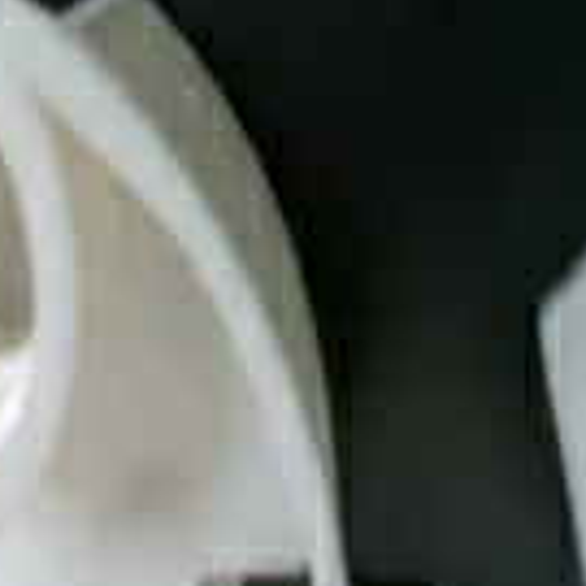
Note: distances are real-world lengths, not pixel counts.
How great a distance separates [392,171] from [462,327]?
0.02m

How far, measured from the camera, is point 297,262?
10.0 centimetres

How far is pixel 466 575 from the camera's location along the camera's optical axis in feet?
0.36

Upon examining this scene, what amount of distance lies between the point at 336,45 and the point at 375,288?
0.02 metres

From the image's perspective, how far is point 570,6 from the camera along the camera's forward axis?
0.312 ft

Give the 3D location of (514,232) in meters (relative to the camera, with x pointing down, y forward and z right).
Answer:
(-0.005, 0.101, 0.032)

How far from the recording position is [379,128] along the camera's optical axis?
9.7 cm

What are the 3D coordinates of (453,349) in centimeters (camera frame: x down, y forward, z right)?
(0.5, 10.4, 2.4)

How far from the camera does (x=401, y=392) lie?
10.4 cm

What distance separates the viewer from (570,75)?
0.317ft

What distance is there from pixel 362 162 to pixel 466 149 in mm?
15

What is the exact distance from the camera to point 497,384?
0.10 metres

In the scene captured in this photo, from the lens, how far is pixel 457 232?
0.10 m

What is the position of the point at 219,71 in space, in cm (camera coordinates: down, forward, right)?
(-1.7, 9.5, -1.0)

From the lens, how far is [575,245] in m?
0.10

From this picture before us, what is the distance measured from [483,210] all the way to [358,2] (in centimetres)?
2.5

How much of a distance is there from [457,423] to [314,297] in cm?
2.5
